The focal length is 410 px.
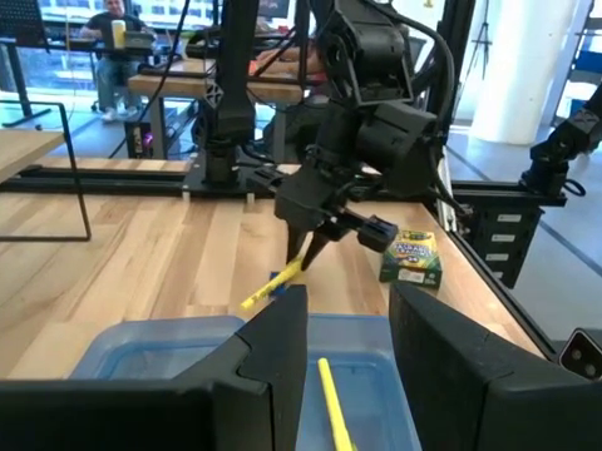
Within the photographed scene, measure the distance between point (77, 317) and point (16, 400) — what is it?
439mm

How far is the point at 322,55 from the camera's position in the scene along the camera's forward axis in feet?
1.29

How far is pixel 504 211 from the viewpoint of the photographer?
758 millimetres

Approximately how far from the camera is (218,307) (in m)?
0.44

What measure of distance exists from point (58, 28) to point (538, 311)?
4187 millimetres

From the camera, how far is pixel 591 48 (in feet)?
14.18

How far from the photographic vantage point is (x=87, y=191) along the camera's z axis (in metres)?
0.69

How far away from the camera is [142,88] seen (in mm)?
1827

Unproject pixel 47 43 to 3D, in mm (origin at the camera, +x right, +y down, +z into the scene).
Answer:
(-2184, -1571, 3527)

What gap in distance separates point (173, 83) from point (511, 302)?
1.76 meters

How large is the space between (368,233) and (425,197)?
0.33 meters

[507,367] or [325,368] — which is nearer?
[507,367]

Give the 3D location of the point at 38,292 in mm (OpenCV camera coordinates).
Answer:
(-288, 74, 449)

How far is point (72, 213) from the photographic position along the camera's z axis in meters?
0.62

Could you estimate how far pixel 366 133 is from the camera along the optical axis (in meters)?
0.38

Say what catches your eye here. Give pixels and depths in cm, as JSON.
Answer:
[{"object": "case", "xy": [411, 259], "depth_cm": 49.7}]

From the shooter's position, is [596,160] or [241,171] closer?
[241,171]

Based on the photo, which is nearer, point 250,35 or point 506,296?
point 506,296
